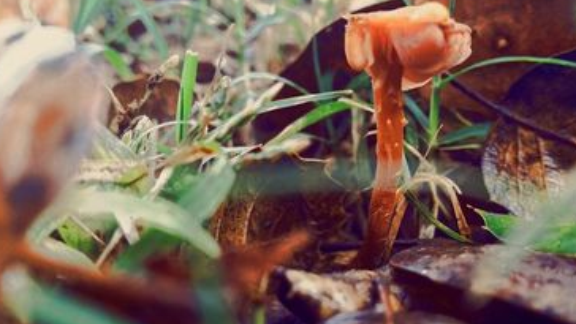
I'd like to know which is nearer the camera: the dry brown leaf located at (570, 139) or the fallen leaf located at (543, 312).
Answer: That's the fallen leaf.
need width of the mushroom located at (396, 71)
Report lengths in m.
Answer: 0.018 metres, roughly.
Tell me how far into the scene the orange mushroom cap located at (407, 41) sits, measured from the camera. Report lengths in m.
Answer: It's about 0.210 metres away.
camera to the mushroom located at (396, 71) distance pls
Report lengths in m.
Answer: 0.219 metres, roughly.
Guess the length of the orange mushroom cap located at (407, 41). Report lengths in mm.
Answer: Best guess, 20 millimetres.
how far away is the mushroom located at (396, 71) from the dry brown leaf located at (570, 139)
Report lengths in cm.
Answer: Around 4.9 centimetres, point to point.
